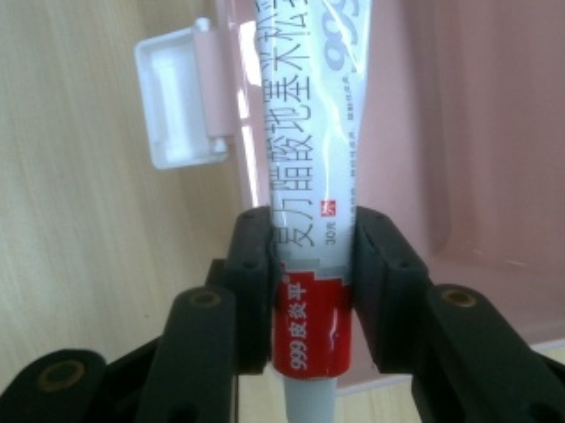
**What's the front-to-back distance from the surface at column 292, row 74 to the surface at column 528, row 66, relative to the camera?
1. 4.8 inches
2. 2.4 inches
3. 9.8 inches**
1

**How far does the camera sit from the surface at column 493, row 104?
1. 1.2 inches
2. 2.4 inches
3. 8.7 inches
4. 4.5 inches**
3

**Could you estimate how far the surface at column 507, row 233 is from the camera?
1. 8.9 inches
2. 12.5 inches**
1

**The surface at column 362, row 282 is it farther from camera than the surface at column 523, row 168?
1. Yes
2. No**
2

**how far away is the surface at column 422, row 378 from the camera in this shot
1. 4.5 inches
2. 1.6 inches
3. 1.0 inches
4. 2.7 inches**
4

